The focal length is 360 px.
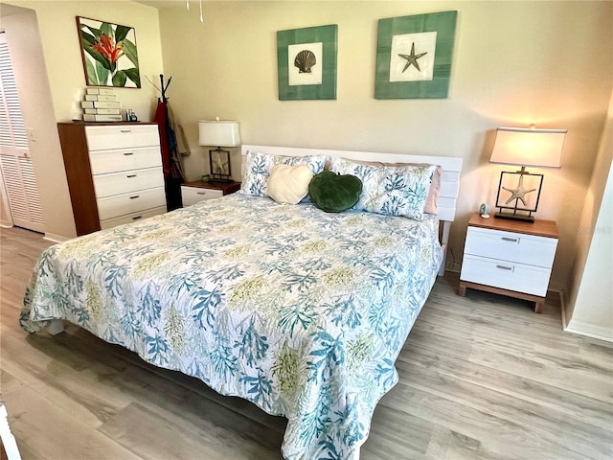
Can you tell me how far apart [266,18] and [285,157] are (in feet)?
4.62

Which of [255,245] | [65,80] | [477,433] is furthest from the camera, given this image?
[65,80]

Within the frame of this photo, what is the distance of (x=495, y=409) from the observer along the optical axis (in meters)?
1.72

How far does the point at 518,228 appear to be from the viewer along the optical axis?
8.21 feet

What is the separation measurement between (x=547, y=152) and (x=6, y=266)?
446cm

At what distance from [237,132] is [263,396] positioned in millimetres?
2981

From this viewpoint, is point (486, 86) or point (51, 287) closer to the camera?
point (51, 287)

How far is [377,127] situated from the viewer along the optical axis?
3.20 m

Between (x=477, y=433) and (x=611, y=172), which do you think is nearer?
(x=477, y=433)

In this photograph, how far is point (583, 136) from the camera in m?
2.51

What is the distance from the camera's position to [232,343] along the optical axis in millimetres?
1455

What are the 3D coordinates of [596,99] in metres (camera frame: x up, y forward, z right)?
(0.88, 2.44, 1.95)

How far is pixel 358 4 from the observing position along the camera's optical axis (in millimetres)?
3010

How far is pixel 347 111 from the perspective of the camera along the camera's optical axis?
3.30 meters

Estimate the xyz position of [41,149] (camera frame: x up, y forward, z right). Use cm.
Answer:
(81, 365, -268)

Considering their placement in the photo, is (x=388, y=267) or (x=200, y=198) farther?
(x=200, y=198)

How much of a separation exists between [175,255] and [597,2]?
3013 mm

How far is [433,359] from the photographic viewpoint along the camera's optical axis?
2.07 metres

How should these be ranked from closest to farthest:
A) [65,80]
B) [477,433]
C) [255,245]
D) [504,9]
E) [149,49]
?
[477,433] → [255,245] → [504,9] → [65,80] → [149,49]

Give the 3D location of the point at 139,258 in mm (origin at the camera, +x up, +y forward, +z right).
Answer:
(-142, 1821, -842)

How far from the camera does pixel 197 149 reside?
4.31 meters

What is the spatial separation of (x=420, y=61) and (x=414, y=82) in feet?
0.52

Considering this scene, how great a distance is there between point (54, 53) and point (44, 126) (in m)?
0.70
